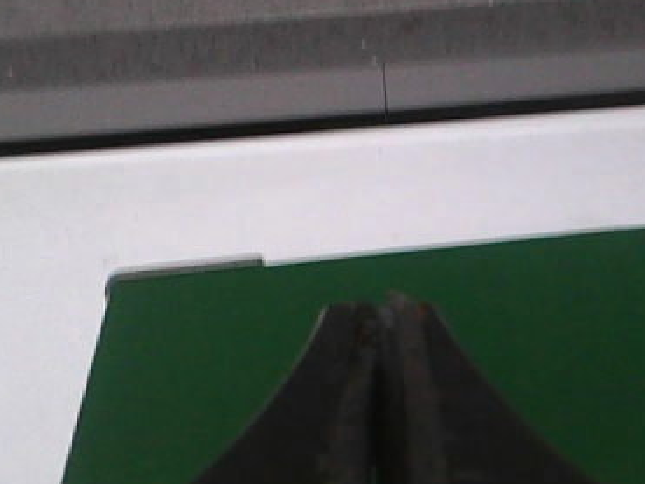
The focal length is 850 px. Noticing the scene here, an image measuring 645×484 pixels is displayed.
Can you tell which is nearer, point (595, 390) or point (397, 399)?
point (397, 399)

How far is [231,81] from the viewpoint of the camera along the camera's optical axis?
2.005ft

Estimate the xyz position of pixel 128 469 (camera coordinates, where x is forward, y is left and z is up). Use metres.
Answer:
(0.359, 0.077, -0.090)

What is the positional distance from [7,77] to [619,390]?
1.520 ft

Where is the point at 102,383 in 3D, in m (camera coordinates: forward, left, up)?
(0.393, 0.096, -0.061)

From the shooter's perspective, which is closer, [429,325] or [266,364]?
[429,325]

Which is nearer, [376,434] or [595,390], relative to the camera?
[376,434]

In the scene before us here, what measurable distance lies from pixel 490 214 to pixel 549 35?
0.14 metres

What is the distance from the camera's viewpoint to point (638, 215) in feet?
1.74

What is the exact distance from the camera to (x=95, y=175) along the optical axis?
62.3 cm

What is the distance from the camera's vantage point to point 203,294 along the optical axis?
426 millimetres

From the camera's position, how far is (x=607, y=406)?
35.0 centimetres

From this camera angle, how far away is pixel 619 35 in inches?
22.64

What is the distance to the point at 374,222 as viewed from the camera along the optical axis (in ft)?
1.82

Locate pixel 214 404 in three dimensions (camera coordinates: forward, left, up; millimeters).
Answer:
(377, 46, -68)

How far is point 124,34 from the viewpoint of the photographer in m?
0.58

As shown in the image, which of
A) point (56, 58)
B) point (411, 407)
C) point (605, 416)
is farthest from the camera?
point (56, 58)

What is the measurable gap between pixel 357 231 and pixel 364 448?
0.46 meters

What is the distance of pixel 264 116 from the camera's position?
0.63 m

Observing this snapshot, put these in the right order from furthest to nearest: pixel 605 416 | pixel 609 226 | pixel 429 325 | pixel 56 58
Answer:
pixel 56 58 > pixel 609 226 > pixel 605 416 > pixel 429 325

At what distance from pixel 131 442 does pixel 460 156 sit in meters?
0.32

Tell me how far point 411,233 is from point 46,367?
0.742 ft

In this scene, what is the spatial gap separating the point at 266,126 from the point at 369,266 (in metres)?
0.24
